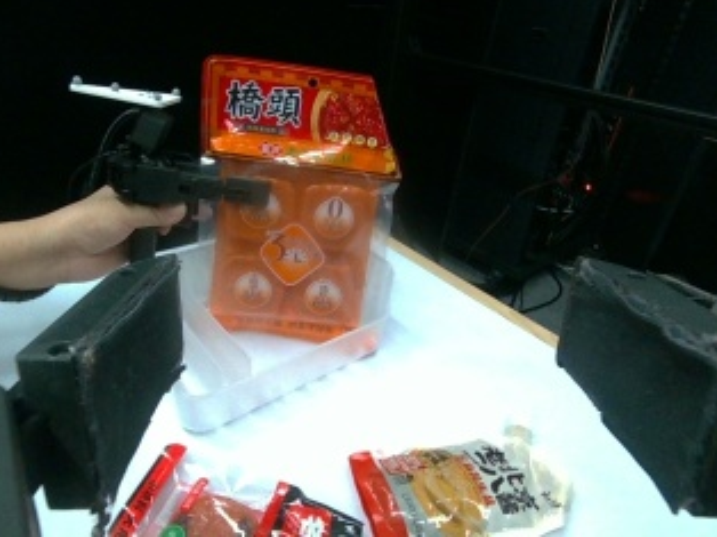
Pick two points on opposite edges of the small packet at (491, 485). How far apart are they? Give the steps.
Physical size ≈ 16.0 cm
Endpoints: (357, 485), (567, 485)
Apparent size = 567 - 357 = 210 px
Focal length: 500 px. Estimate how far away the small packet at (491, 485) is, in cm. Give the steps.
Depth = focal length × physical size / apparent size = 500 × 16.0 / 210 = 38.1 cm
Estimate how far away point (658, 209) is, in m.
1.53
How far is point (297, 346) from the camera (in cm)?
50.5
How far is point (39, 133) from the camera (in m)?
0.95
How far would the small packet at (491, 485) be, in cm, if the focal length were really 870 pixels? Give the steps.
Depth = focal length × physical size / apparent size = 870 × 16.0 / 210 = 66.3 cm
